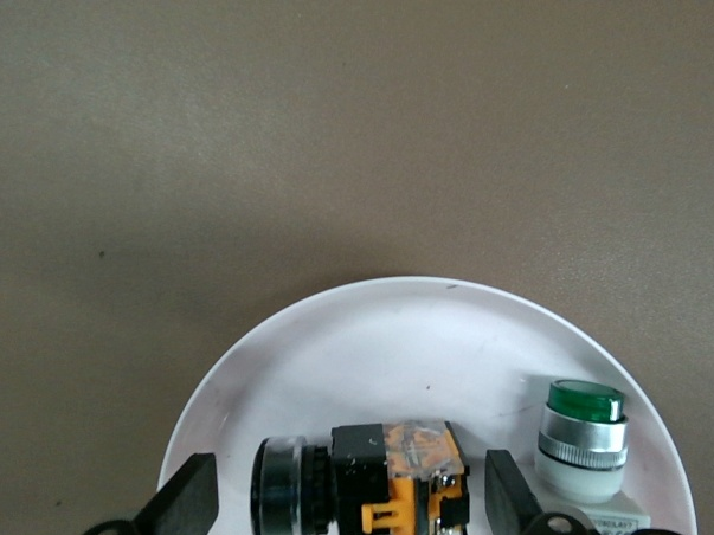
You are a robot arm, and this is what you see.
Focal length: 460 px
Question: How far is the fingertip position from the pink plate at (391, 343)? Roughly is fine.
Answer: 0.04 meters

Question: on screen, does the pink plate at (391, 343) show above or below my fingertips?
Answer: above

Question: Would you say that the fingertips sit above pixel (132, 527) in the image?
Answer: yes

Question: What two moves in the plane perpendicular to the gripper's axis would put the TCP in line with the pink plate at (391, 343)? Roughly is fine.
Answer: right 0.01 meters / up 0.04 meters

